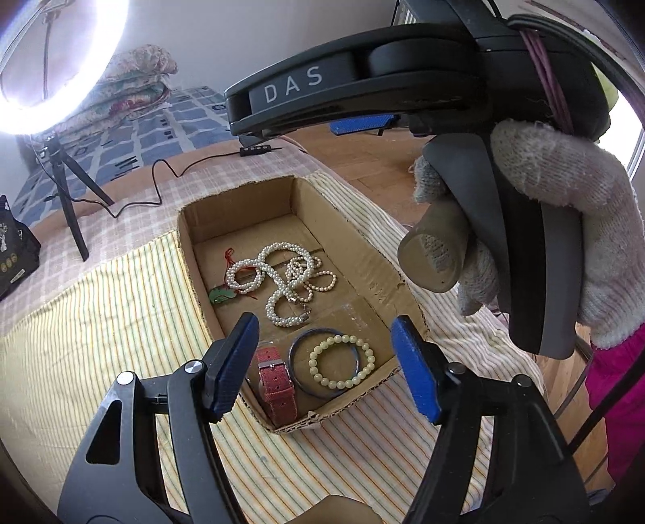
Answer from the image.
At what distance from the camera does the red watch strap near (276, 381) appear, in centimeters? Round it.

16 centimeters.

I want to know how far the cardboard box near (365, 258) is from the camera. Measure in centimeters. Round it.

27 centimeters.

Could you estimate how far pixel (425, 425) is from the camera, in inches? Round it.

8 inches.

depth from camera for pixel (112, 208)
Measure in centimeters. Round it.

32 centimeters.

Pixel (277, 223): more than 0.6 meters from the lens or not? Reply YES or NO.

NO.

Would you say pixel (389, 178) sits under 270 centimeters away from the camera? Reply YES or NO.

YES.

